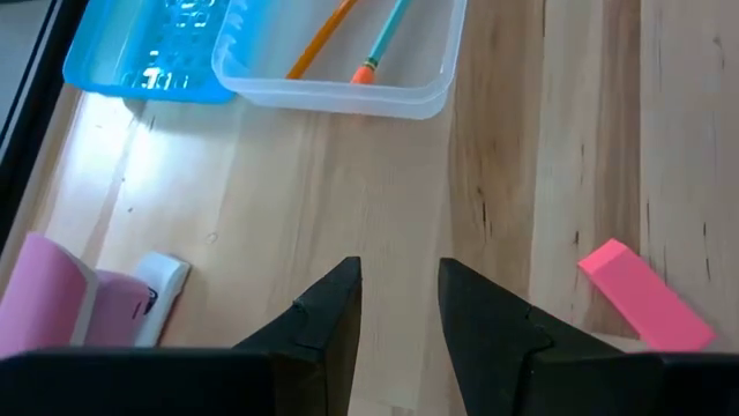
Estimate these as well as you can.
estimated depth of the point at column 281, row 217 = 221 mm.
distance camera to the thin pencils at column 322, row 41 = 229 mm.
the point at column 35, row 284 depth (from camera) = 155 mm.
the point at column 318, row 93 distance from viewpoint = 191 mm.
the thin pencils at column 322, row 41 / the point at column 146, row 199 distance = 159 mm.
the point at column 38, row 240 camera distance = 157 mm.
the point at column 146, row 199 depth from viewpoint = 254 mm.
